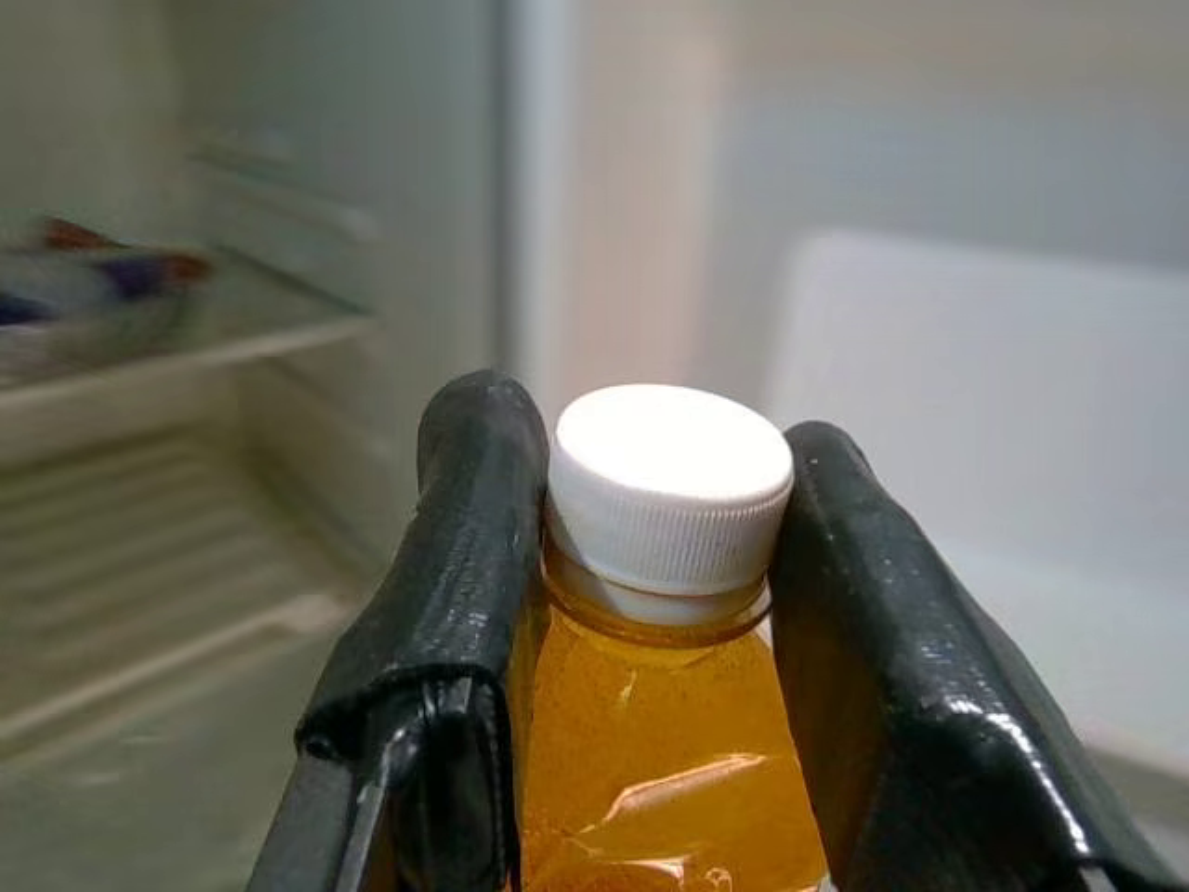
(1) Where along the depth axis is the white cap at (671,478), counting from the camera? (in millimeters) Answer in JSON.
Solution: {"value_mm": 77}
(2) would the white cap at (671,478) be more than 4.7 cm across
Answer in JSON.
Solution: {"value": false}
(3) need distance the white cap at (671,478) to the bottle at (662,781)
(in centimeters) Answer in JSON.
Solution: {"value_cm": 4.2}
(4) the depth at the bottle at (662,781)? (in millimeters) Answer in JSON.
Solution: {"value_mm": 93}
